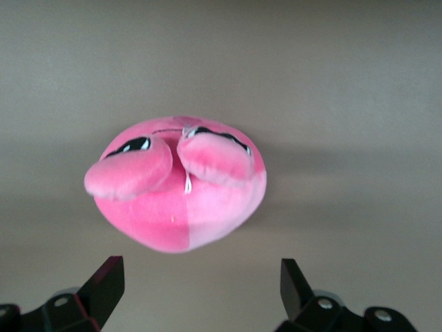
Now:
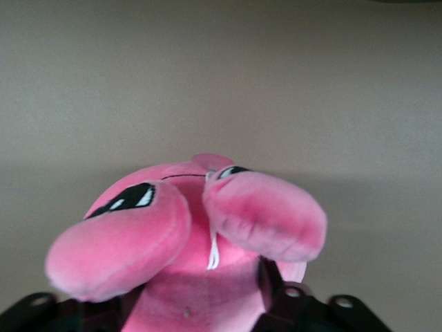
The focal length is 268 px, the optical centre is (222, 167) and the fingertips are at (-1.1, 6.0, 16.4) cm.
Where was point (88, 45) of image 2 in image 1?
[91, 14]
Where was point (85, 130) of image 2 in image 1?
[95, 85]
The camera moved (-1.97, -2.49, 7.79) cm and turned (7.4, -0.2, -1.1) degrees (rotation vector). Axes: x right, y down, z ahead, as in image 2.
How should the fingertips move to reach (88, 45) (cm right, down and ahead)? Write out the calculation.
In image 1: (91, 14)
Lens distortion: small
Corrected for the turn = (91, 14) rotated by (-7.4, 0.2, 1.1) degrees = (103, 55)
Parallax in x = 103 - 88 = 15 px
Pixels from centre = 103 - 222 = -119 px
Depth = (focal length × move right - pixels from centre × move ahead) / parallax = (268 × (-1.97) - (-119) × 7.79) / 15 = (-527.96 - (-927.01)) / 15 = 399.05 / 15 = 26.6 cm
Right of the camera ≈ -13.5 cm
Down from the camera ≈ -12.2 cm
From the fingertips = (right, down, depth) - fingertips = (-13.5, -12.2, 26.6) - (-1.1, 6.0, 16.4) = (-12.4, -18.2, 10.2) cm
Between the fingers? no
